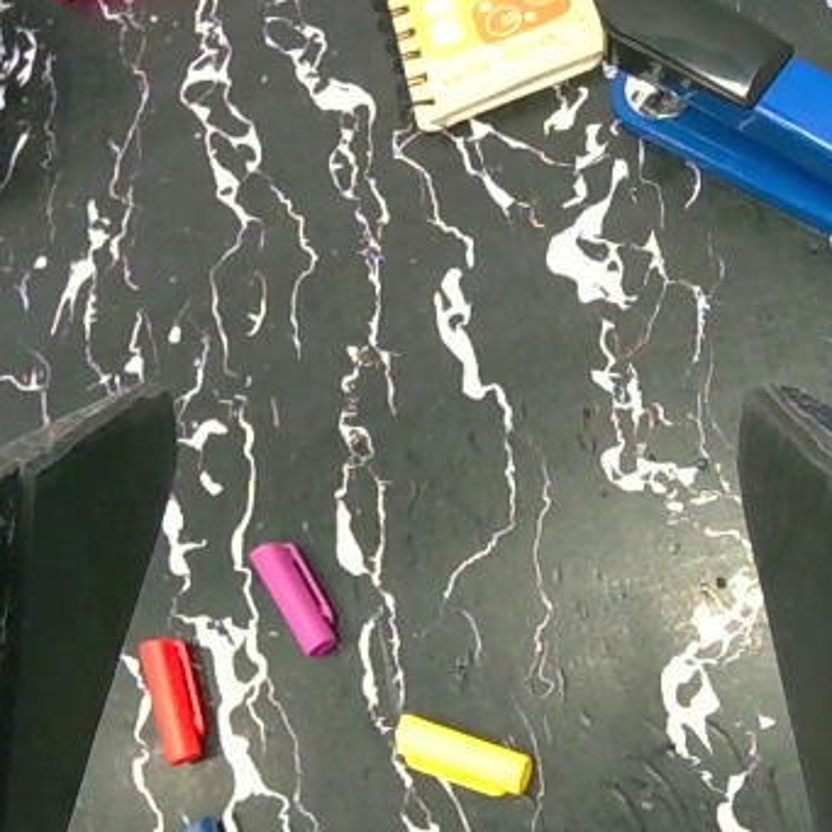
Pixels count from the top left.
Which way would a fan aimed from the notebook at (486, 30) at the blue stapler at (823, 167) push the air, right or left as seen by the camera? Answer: Right.
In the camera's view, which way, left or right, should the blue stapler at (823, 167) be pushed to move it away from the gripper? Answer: Right.
